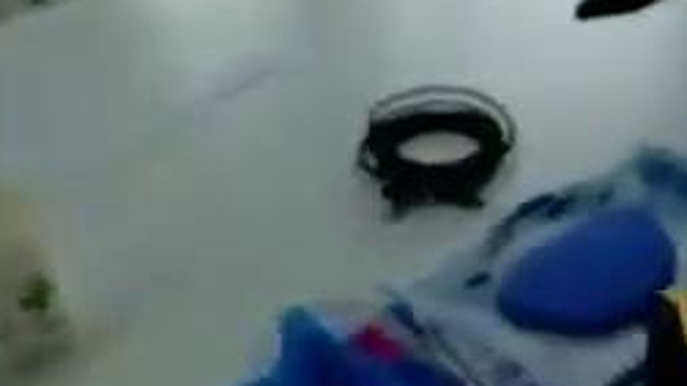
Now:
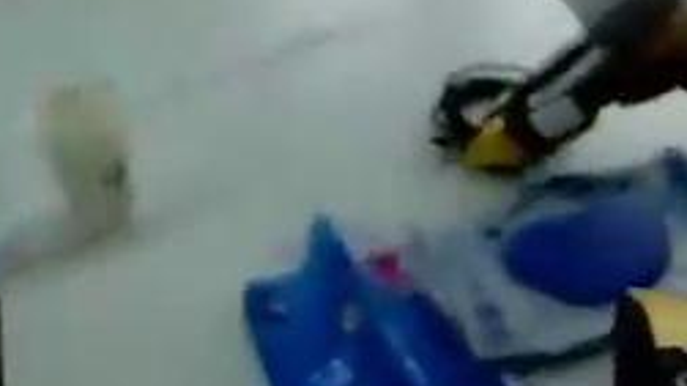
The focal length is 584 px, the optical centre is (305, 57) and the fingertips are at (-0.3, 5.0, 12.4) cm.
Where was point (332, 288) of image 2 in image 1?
out of view
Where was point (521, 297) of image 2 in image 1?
[536, 344]
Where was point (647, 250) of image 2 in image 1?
[651, 258]
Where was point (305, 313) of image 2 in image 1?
out of view
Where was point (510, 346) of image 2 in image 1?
out of view
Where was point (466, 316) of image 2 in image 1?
[484, 380]
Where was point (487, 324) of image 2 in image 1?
[511, 384]
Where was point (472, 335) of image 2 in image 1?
out of view
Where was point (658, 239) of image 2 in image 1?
[658, 243]
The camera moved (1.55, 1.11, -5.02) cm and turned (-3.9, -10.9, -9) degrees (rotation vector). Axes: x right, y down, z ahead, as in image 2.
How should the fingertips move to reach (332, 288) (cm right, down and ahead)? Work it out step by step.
Same point in image 1: out of view, so can't triangulate
Estimated depth ≈ 26.9 cm
Right of the camera ≈ 1.3 cm
Down from the camera ≈ 11.3 cm
From the fingertips = (right, down, depth) - fingertips = (1.3, 11.3, 26.9) - (-0.3, 5.0, 12.4) = (1.6, 6.3, 14.5) cm
Between the fingers? no
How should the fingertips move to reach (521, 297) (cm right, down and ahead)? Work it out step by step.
Same point in image 1: (536, 344)
Lens distortion: large, but it mostly cancels out here
With the camera's turn undone = (536, 344) rotated by (3.9, 10.9, 9) degrees = (615, 363)
Parallax in x = 615 - 521 = 94 px
Pixels from centre = 615 - 305 = 310 px
Depth = (focal length * move right - pixels from centre * move ahead) / parallax = (584 * 1.55 - 310 * (-5.02)) / 94 = (905.2 - (-1556.2)) / 94 = 2461.4 / 94 = 26.2 cm
Right of the camera ≈ 10.9 cm
Down from the camera ≈ 12.1 cm
From the fingertips = (right, down, depth) - fingertips = (10.9, 12.1, 26.2) - (-0.3, 5.0, 12.4) = (11.2, 7.1, 13.8) cm
Between the fingers? no
